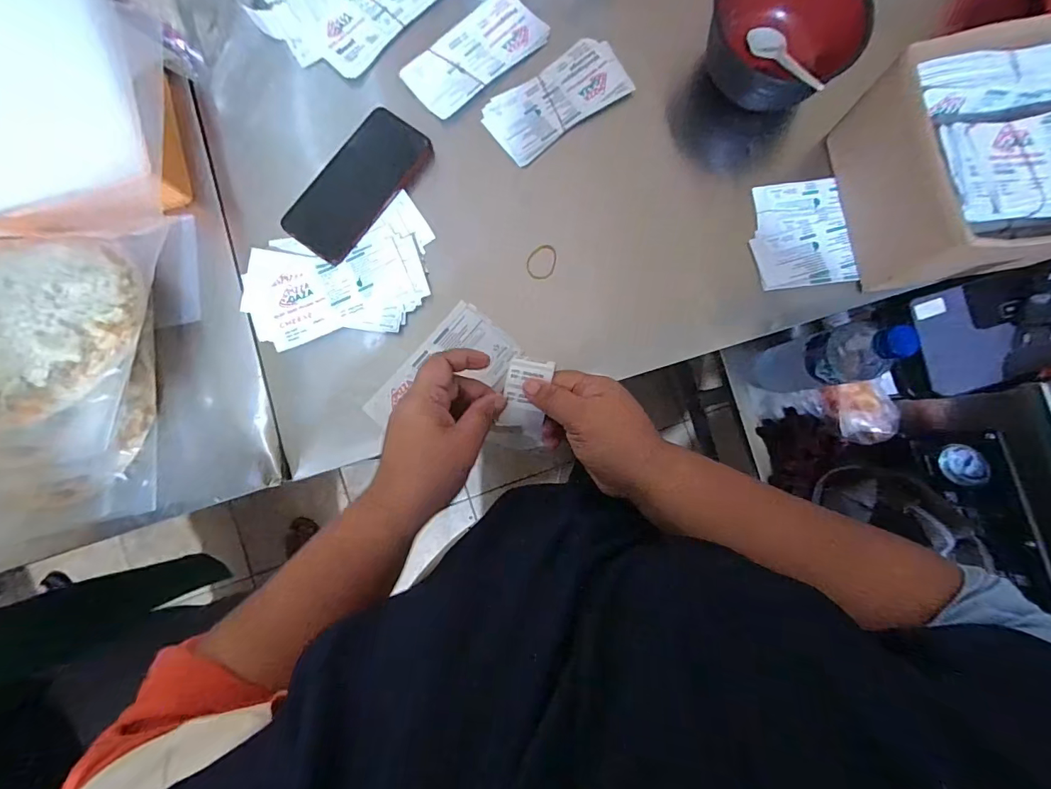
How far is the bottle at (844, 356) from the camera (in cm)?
54.1
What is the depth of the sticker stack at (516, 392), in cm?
35.6
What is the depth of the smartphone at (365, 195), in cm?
47.2
